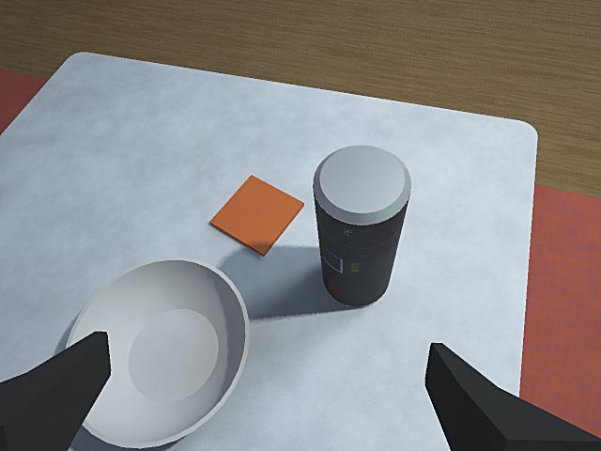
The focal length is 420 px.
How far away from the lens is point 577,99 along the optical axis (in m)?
1.612

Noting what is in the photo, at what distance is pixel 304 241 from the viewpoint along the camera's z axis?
0.359 metres

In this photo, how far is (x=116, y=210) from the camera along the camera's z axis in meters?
0.394

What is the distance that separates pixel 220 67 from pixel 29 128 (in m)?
1.564

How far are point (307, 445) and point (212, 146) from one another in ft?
0.940

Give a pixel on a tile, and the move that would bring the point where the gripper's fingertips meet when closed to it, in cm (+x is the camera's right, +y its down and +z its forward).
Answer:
(257, 214), offset (-2.9, -4.9, 24.8)

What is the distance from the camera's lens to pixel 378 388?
294 millimetres

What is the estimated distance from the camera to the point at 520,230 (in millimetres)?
346

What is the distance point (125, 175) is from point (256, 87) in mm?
169

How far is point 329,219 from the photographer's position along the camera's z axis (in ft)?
0.733

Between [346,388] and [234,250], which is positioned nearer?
[346,388]

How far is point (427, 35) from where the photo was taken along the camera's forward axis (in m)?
1.881

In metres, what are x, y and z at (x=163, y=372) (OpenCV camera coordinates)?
(-0.101, 0.109, 0.309)

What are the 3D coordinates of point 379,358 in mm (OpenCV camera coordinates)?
(58, 97, 304)

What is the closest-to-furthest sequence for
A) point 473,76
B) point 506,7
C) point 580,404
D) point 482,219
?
point 580,404 → point 482,219 → point 473,76 → point 506,7

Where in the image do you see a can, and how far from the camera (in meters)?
(360, 220), 0.213 meters

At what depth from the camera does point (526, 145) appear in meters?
0.389

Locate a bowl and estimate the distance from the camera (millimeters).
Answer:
(164, 349), 318 millimeters

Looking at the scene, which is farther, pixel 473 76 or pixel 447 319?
pixel 473 76

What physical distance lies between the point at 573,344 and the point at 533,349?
2.8 centimetres
